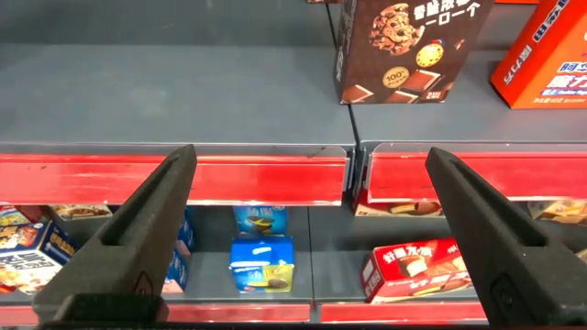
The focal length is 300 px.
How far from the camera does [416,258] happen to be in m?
0.462

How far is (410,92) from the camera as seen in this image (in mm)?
237

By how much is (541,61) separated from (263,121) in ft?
0.675

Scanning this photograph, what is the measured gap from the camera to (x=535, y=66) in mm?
218

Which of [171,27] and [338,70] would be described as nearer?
[338,70]

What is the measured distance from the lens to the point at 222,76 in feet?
0.884

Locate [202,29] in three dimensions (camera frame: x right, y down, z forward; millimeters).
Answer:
(-96, -145, 322)

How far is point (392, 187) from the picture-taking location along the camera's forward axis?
22.6 cm

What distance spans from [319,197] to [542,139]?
0.559ft

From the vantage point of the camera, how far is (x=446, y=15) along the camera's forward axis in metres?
0.191

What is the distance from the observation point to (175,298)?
0.525 m

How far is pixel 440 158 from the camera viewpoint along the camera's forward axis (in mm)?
114

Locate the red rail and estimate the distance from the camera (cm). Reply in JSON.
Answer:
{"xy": [266, 179], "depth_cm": 22.2}

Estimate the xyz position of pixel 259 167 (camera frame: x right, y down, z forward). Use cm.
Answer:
(-2.3, 0.2, 21.6)

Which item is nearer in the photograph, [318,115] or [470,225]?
[470,225]

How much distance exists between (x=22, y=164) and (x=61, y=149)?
2.7cm

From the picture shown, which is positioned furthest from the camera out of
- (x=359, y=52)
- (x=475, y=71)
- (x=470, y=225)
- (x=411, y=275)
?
(x=411, y=275)

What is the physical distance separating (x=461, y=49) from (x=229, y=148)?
0.179 m
